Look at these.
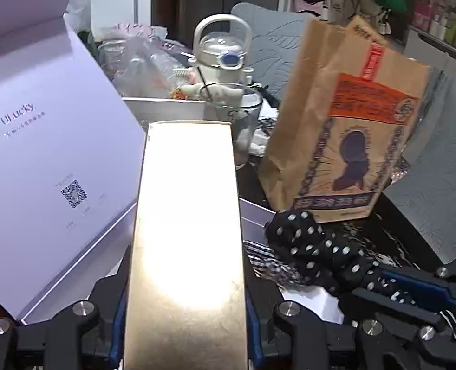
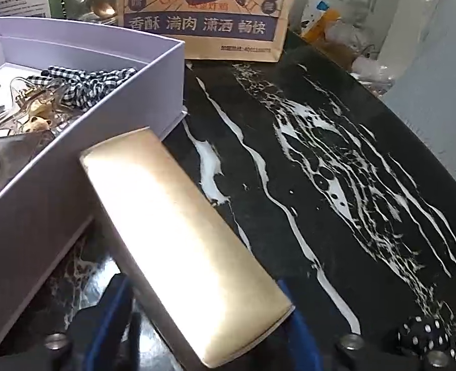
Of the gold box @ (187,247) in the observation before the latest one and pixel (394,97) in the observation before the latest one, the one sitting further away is pixel (394,97) in the observation before the latest one.
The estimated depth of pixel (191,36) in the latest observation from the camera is 9.9 inches.
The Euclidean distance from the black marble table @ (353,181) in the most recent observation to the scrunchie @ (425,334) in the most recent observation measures 4.4 inches.
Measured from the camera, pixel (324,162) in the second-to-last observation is 11.7 inches away.
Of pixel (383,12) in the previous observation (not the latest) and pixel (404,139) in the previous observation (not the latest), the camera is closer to pixel (404,139) in the previous observation (not the latest).
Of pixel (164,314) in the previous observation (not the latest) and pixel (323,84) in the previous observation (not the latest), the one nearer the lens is pixel (164,314) in the previous observation (not the latest).
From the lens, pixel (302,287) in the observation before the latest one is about 11.4 inches away.
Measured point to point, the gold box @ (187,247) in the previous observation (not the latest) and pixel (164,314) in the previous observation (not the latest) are 0.9 inches apart.
